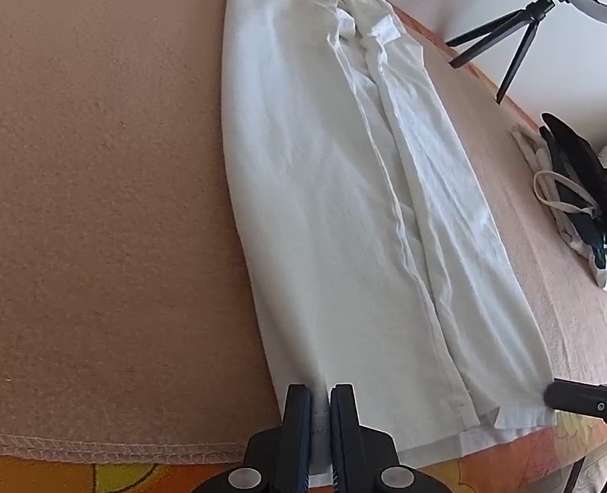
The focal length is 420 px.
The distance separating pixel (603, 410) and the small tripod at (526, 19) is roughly 0.568 meters.
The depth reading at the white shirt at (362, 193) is 0.219 meters.
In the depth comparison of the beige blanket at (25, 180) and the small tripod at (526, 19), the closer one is the beige blanket.
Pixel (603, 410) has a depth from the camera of 0.192 meters.
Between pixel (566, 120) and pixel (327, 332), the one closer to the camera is pixel (327, 332).
